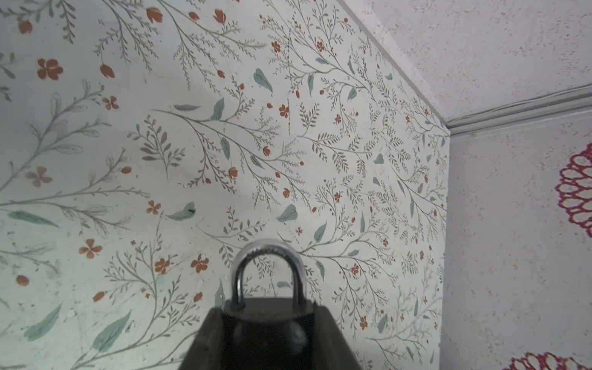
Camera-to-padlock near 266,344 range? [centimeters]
~8.6 cm

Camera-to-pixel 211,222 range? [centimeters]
~25.9 cm

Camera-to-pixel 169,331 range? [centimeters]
~22.7 cm

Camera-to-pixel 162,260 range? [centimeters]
~22.7 cm

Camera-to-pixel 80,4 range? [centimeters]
~19.5 cm

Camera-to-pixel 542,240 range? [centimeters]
~55.3 cm

